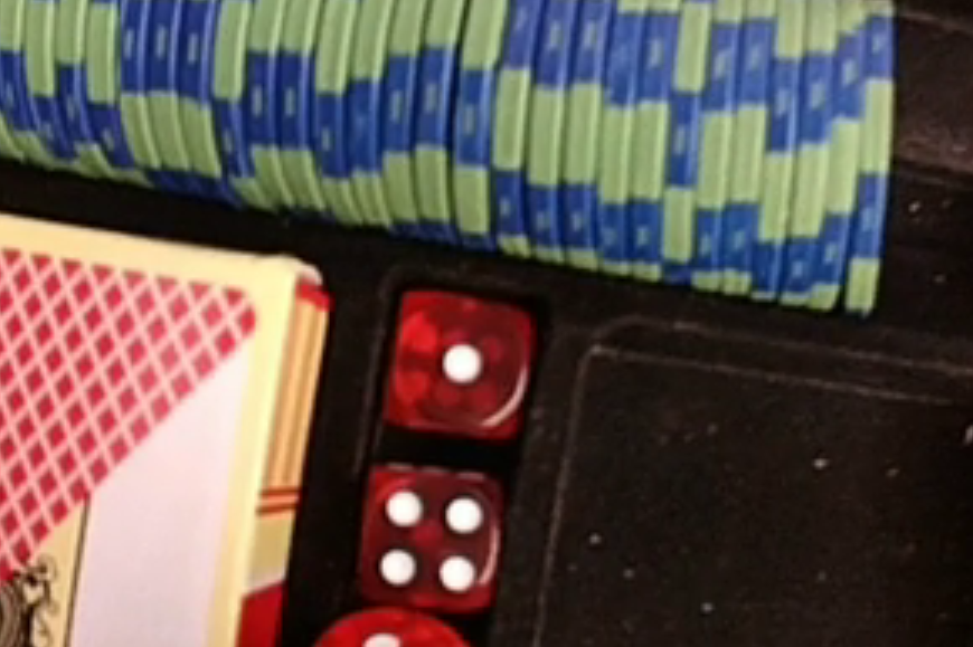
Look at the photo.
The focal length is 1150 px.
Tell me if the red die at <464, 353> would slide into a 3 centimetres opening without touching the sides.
Yes
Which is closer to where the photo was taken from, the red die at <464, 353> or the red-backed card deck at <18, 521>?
red-backed card deck
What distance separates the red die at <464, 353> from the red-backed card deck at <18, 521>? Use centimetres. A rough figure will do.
5
